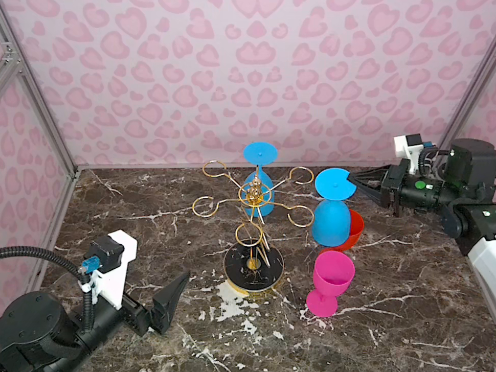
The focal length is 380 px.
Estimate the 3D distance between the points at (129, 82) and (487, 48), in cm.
93.0
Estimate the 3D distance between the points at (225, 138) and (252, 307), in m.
0.523
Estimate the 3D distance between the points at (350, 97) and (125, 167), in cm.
72.5
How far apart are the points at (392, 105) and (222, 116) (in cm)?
49.2
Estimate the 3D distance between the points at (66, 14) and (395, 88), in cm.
86.6
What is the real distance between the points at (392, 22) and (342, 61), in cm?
14.1
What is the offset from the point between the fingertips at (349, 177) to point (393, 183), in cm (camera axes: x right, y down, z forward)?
4.4, 1.6, -9.2
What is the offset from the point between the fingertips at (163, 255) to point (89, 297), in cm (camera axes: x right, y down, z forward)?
-5.6, 2.5, -13.7
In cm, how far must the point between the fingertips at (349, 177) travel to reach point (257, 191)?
17.7
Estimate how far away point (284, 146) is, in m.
1.215
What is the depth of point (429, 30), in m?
0.939
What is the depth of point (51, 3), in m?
0.881
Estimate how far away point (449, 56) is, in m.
0.984
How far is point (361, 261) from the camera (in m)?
1.010
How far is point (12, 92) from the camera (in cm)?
97.3
